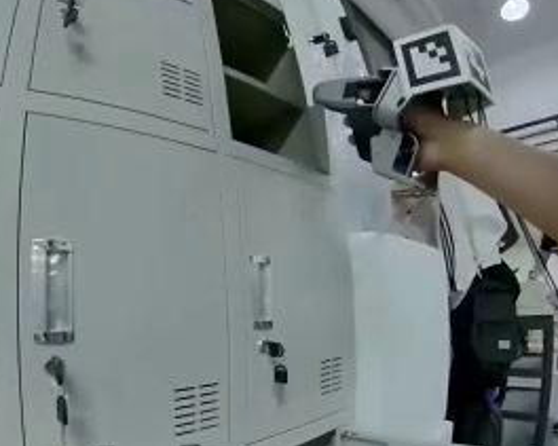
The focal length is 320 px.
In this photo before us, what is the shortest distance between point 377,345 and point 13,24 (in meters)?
0.772

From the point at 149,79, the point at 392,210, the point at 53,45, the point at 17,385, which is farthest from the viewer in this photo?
the point at 392,210

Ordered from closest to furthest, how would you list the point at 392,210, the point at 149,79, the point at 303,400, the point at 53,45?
the point at 53,45
the point at 149,79
the point at 303,400
the point at 392,210

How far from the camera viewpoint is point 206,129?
0.467 meters

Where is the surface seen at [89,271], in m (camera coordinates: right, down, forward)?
(-0.191, 0.045, 0.286)

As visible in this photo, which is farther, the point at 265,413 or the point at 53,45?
the point at 265,413

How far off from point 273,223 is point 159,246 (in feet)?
0.694

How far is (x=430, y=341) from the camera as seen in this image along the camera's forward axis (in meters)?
0.825

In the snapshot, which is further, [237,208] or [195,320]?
[237,208]

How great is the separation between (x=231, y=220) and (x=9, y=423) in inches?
14.68

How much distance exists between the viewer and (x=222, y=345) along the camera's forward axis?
0.394 meters

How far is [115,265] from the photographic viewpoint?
31.0cm

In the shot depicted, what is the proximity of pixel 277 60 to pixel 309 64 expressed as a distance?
15.0 cm

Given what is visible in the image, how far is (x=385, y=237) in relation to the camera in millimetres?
692

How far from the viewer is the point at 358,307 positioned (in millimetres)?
651

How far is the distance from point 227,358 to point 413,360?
1.696 ft

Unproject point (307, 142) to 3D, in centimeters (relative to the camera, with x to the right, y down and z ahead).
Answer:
(6.8, -18.3, 77.8)

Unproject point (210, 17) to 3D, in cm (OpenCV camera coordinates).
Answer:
(-9.8, -38.0, 56.0)

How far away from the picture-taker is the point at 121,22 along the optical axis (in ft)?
1.342

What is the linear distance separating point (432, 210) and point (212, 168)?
1.400 metres

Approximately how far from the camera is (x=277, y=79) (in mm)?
863

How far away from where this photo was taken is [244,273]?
0.450m

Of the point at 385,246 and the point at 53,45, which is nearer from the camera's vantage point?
the point at 53,45
